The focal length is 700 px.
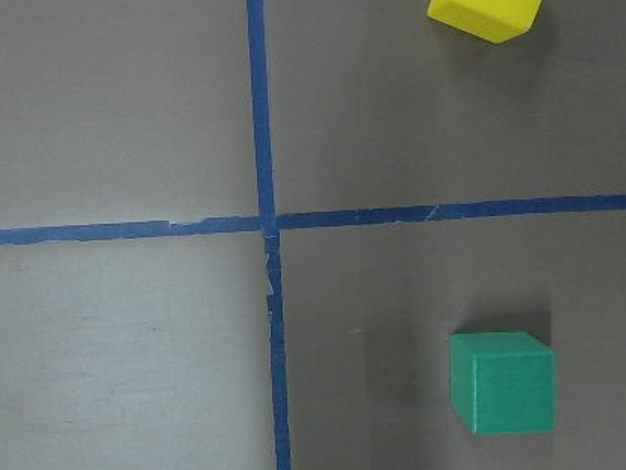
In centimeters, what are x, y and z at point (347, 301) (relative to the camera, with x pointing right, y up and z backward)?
(2.2, -4.3, -45.3)

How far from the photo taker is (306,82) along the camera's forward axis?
435 mm

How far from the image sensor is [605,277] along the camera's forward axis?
46.6cm

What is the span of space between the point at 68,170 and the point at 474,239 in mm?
259

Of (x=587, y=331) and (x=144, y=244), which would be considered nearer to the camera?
(x=144, y=244)

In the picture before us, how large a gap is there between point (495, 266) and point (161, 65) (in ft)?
0.805

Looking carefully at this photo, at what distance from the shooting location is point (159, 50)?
0.425m

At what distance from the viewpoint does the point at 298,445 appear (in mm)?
462

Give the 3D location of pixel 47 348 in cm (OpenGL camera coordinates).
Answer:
(-17.1, -7.3, -44.0)

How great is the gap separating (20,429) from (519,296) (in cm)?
33.7

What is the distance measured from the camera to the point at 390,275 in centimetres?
45.4

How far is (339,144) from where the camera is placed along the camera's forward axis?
17.38 inches

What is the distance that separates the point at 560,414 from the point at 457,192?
166 mm

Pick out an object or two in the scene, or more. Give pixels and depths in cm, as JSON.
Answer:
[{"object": "green block", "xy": [505, 381], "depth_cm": 41.5}]

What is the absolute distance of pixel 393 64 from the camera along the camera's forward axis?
43.9 cm

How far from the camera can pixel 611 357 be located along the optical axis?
47.3cm

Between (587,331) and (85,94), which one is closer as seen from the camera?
(85,94)
